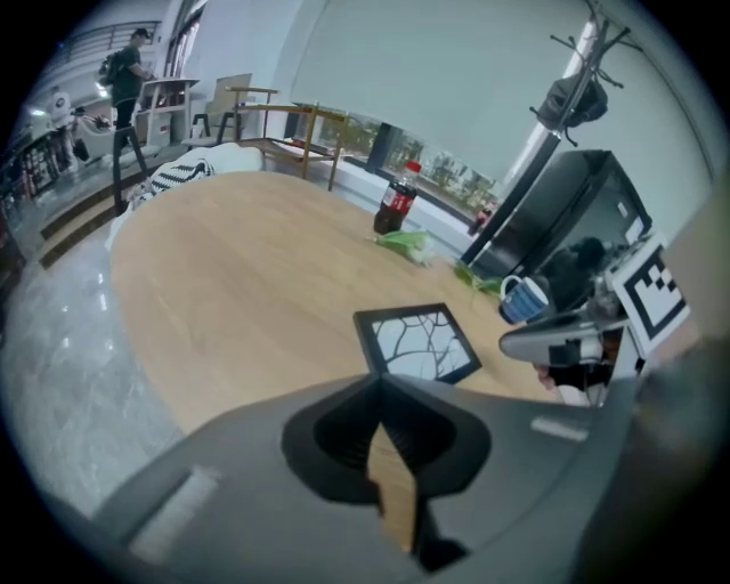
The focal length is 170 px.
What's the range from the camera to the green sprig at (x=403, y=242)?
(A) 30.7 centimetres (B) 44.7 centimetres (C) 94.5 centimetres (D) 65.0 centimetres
(A)
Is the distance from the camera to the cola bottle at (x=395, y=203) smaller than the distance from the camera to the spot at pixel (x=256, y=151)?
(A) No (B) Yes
(B)
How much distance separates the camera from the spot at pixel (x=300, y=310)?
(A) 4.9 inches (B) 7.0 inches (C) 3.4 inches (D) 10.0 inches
(B)
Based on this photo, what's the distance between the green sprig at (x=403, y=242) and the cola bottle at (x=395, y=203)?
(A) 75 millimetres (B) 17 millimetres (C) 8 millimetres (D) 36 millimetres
(A)
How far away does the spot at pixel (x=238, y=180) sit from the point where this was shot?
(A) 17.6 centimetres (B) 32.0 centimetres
(B)
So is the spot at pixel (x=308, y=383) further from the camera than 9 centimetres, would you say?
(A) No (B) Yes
(B)
